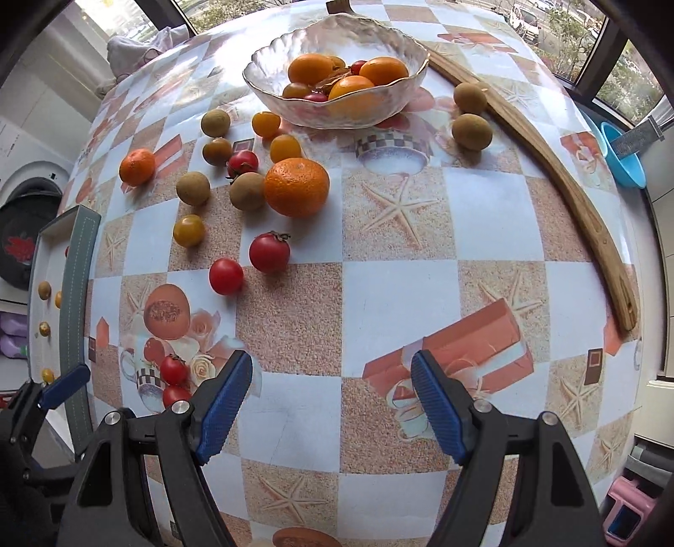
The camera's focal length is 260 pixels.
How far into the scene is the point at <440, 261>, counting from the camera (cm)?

roughly 13.7 centimetres

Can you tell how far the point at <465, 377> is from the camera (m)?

roughly 0.125 metres

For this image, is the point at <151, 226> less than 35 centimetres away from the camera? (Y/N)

Y

